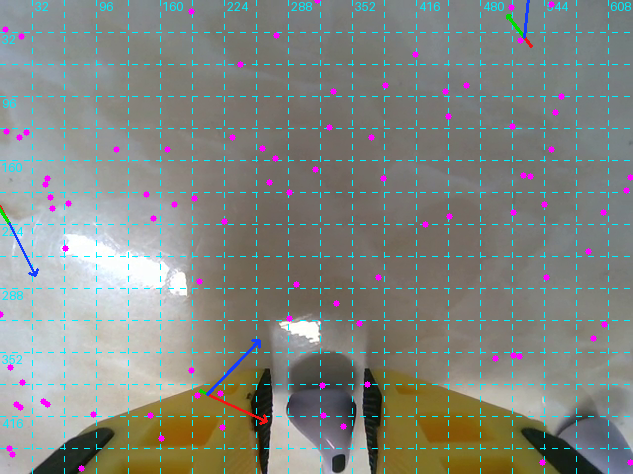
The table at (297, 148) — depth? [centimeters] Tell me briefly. The table at (297, 148) appears at a camera distance of 7.3cm.
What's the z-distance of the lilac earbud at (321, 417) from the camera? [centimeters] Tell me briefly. Looking through the camera, the lilac earbud at (321, 417) is about 8.9cm away.
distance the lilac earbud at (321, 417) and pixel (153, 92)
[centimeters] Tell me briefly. The estimated distance from pixel (153, 92) to the lilac earbud at (321, 417) is 7.7cm.
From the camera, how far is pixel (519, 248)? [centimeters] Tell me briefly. From where the picture was taken, pixel (519, 248) is about 8.2cm away.
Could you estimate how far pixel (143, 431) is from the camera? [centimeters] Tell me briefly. Pixel (143, 431) sits 6.4cm from the camera.
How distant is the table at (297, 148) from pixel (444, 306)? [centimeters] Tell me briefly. Measured point to point, pixel (444, 306) and the table at (297, 148) are 4.8cm apart.
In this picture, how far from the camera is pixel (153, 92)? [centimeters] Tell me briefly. From the viewpoint of this photo, pixel (153, 92) is 6.9cm away.
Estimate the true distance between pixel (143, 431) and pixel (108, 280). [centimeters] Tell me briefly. A string stretched from pixel (143, 431) to pixel (108, 280) would measure 3.4cm.
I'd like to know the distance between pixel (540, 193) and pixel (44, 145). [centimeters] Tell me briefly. The Euclidean distance from pixel (540, 193) to pixel (44, 145) measures 9.7cm.
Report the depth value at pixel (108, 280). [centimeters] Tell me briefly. Looking through the camera, pixel (108, 280) is about 8.4cm away.
